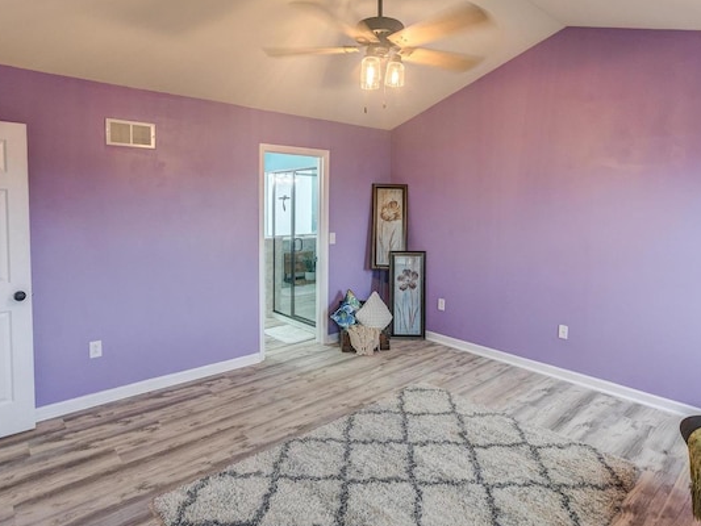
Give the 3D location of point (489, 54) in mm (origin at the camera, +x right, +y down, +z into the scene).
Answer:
(1191, -1778, 3873)

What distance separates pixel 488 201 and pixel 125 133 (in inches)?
124

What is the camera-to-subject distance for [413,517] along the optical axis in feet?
6.93

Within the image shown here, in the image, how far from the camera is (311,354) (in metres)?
4.52

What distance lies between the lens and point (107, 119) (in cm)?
326

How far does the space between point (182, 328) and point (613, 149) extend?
371 centimetres

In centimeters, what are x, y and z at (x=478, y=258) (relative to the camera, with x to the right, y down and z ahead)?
(127, -4, 448)

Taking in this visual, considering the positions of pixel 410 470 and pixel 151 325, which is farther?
pixel 151 325

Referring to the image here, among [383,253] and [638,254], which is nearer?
[638,254]

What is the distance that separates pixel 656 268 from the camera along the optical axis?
3.30 metres

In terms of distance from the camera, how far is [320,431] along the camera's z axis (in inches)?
115

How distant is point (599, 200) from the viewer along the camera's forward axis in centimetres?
358

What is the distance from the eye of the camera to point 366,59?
238 cm

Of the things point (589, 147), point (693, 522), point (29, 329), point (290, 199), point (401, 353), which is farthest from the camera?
point (290, 199)

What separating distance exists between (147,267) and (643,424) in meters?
3.77

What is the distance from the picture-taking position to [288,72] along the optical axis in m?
3.62

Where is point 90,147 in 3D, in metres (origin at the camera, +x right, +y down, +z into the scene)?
(-1.81, -0.80, 3.20)

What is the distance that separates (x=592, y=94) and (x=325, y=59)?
2.12 m

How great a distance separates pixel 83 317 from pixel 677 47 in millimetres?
4565

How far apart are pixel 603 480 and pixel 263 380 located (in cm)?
253

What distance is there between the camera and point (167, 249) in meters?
3.65

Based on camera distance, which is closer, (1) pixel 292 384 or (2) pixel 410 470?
(2) pixel 410 470

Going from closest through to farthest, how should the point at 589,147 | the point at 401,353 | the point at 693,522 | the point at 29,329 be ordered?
the point at 693,522, the point at 29,329, the point at 589,147, the point at 401,353
